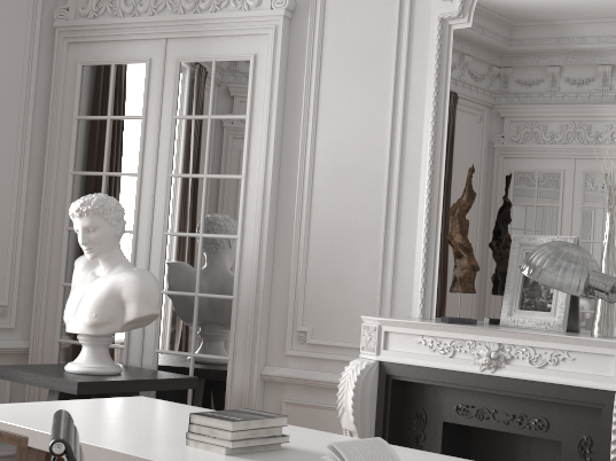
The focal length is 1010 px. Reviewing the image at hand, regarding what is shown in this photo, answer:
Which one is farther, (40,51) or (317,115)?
(40,51)

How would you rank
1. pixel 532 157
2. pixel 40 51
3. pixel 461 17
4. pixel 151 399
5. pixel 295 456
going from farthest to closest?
pixel 40 51
pixel 461 17
pixel 532 157
pixel 151 399
pixel 295 456

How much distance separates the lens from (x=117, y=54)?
605 centimetres

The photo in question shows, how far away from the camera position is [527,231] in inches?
185

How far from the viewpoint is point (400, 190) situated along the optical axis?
5.25m

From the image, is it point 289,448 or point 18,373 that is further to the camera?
point 18,373

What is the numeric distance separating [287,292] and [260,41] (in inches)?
54.9

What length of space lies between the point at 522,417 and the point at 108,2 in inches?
137

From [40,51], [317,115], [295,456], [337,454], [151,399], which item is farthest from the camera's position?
[40,51]

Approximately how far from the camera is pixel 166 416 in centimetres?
384

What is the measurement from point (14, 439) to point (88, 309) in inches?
67.4

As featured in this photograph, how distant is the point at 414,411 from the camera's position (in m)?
4.74

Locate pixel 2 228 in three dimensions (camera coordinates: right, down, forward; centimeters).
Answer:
(-181, -1, 611)

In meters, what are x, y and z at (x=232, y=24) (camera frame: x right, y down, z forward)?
(-0.42, -1.15, 5.69)

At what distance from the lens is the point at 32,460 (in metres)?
3.50

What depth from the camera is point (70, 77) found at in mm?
6196

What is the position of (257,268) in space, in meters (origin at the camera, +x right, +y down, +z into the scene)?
(-0.27, 0.21, 5.50)

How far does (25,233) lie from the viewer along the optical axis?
622cm

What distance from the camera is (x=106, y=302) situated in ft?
16.8

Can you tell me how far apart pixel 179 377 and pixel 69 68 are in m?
2.13

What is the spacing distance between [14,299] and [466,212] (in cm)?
293

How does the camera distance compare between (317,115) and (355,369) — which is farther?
(317,115)

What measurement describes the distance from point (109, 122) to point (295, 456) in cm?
337
